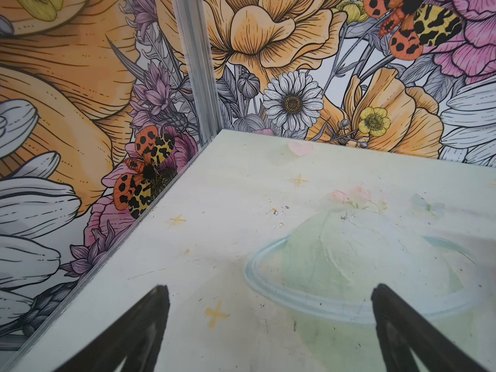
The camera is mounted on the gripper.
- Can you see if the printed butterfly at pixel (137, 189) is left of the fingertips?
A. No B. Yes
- B. Yes
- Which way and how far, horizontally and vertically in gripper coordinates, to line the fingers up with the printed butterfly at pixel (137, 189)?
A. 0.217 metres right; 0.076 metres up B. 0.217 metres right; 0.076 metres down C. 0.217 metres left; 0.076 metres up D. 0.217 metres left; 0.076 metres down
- D. 0.217 metres left; 0.076 metres down
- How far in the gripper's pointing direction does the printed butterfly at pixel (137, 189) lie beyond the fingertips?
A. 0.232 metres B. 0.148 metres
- A. 0.232 metres
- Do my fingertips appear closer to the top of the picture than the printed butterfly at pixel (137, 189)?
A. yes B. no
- B. no
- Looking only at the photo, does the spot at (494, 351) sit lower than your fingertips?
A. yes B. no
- A. yes
